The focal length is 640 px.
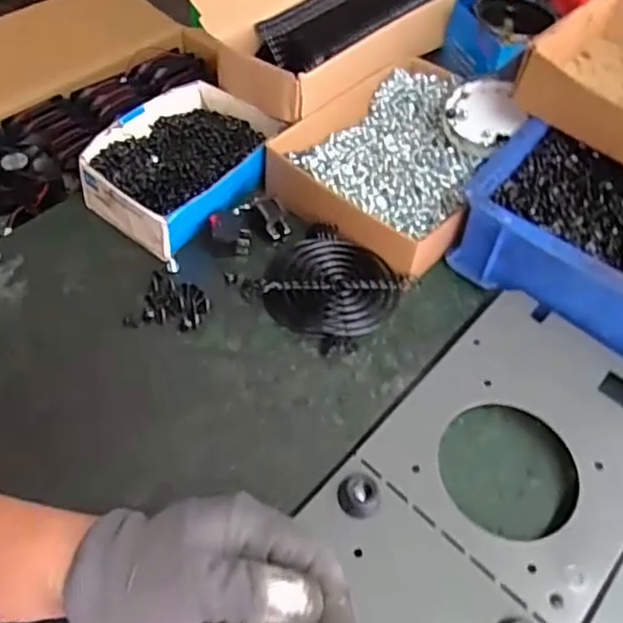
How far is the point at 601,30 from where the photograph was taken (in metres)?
0.600

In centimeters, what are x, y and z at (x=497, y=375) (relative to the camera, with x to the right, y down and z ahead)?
(12.8, 4.2, 44.9)

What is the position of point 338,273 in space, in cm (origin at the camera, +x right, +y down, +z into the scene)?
(2.0, -3.1, 49.6)

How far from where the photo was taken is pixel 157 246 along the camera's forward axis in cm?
50.4

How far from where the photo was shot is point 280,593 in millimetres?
290

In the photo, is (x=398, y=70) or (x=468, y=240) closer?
(x=468, y=240)

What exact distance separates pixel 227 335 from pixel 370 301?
109 millimetres

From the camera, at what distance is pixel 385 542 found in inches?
15.19

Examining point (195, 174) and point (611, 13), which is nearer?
point (195, 174)

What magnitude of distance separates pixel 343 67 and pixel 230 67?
10.1cm

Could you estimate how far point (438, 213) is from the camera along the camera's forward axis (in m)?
0.514

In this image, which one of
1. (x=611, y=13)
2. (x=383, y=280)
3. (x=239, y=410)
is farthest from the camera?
(x=611, y=13)

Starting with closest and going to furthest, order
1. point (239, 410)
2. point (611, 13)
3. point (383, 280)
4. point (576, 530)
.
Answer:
1. point (576, 530)
2. point (239, 410)
3. point (383, 280)
4. point (611, 13)

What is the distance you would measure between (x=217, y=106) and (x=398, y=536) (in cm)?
40.4

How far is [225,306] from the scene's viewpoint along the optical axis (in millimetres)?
489

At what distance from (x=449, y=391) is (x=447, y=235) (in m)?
0.130

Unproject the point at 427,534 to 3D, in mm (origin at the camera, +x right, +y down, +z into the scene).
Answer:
(67, 129, 390)

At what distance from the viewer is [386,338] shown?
1.610 feet

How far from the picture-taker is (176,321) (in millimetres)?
477

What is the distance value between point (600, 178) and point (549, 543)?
0.992 ft

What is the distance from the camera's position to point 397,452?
1.364ft

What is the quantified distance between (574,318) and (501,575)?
7.69 inches

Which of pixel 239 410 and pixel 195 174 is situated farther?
pixel 195 174
